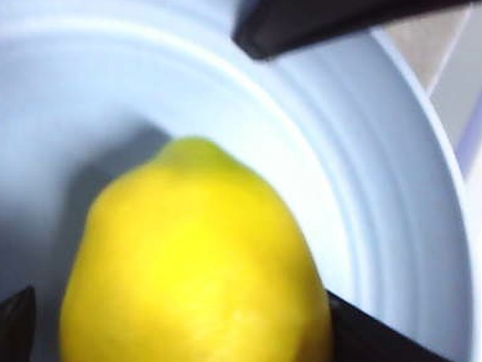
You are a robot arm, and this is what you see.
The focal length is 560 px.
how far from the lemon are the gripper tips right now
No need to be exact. 4 cm
